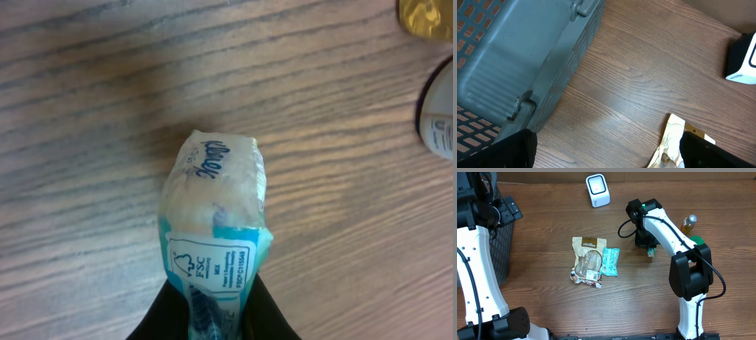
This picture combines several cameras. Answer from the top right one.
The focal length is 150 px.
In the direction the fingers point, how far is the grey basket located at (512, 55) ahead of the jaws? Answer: 31.5 cm
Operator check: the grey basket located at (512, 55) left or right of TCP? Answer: left
